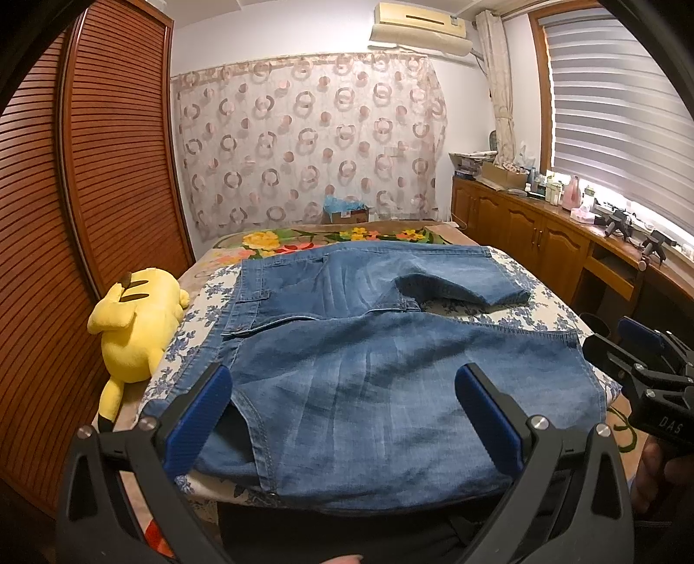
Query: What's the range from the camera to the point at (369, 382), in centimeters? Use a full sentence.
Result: In camera coordinates, the point at (369, 382) has a depth of 24.5 cm.
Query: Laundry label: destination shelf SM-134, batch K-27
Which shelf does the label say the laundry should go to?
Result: Shelf SM-134
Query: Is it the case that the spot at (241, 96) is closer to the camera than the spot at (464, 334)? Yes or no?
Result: No.
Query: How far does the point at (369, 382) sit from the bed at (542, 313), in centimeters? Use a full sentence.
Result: A straight line from the bed at (542, 313) to the point at (369, 382) would be 34.2 cm long.
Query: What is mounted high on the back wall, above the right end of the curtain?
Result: It is an air conditioner.
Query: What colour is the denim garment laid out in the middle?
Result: Blue
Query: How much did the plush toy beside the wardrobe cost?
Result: The photo doesn't show what the toy cost, so I can't tell.
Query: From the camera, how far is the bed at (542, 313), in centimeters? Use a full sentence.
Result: The depth of the bed at (542, 313) is 36.4 cm.
